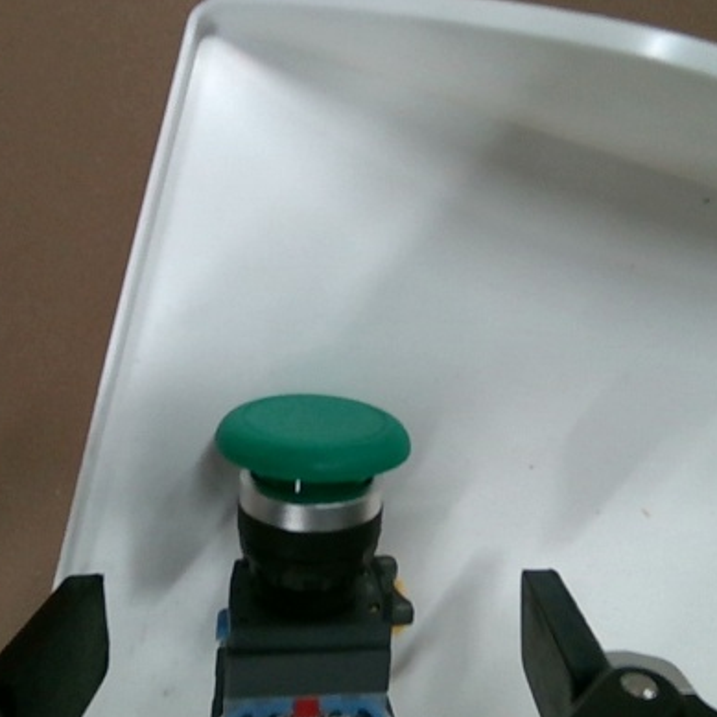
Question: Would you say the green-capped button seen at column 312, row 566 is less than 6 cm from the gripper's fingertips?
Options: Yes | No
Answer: Yes

